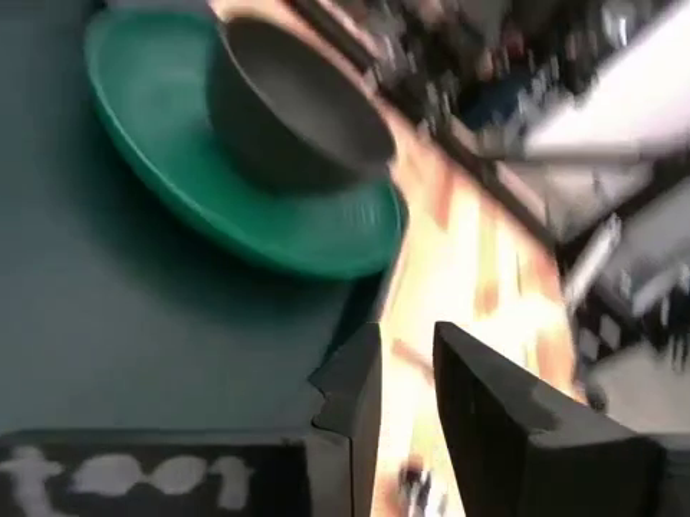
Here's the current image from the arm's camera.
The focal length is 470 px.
plate pixel = (266, 216)
depth reading for the surface at (207, 295) (centimeters) = 27.5
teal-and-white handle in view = No
